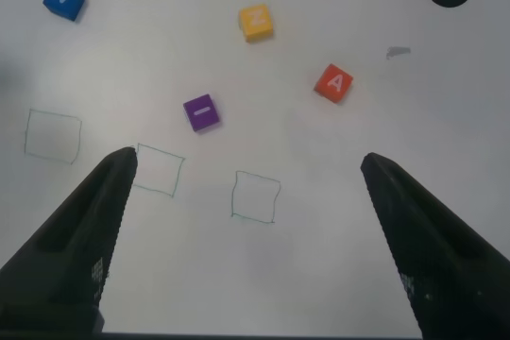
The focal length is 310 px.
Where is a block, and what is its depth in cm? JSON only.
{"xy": [335, 80], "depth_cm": 32.8}
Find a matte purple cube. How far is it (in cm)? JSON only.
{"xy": [201, 111], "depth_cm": 32.1}
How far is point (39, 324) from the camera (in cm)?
6.5
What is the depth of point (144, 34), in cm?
33.8
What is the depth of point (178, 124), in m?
0.335
